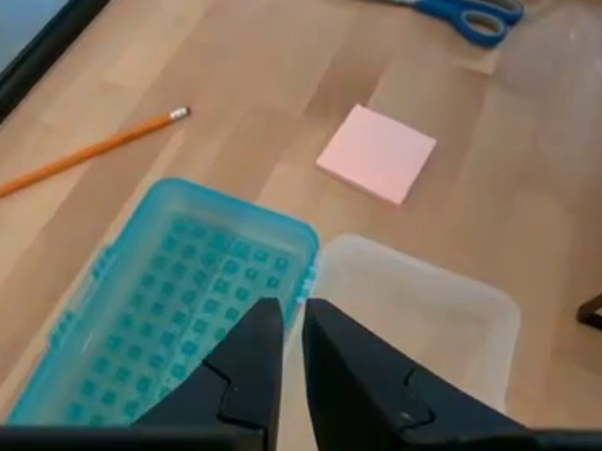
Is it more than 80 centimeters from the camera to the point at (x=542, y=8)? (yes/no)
No.
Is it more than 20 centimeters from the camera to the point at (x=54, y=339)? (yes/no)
Yes.
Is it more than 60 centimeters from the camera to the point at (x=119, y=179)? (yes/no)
No.
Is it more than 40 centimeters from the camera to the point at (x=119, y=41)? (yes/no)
Yes.
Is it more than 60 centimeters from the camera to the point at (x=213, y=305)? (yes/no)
No.
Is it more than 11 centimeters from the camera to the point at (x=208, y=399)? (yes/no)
No.
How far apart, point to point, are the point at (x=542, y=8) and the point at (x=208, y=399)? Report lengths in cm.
61.0 centimeters.
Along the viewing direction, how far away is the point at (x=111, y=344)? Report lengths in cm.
34.7 centimeters.
